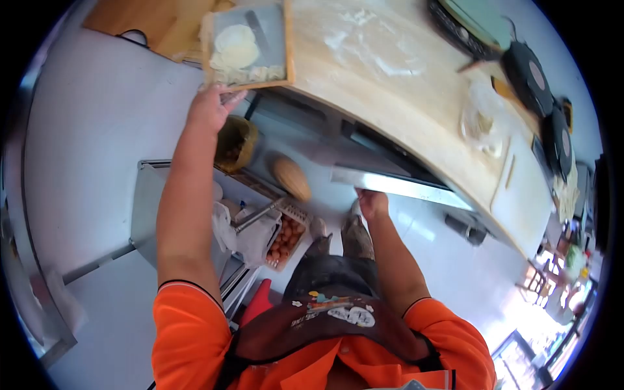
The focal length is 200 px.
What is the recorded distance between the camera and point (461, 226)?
3.078 feet

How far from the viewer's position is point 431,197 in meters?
0.486

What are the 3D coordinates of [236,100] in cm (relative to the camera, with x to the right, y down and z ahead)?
(-13.3, -20.6, 34.3)

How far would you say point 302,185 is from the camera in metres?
1.153

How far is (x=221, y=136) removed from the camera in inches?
38.41

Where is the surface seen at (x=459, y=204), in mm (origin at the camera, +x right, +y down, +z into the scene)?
(475, 0, 471)

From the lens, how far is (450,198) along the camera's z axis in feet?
1.554

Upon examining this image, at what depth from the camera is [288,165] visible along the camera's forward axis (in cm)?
118.0

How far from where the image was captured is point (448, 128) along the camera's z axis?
350 millimetres

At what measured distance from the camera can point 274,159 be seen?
1.219 meters

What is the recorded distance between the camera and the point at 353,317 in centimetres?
23.7

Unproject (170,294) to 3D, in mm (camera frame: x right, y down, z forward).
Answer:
(-162, 110, 185)
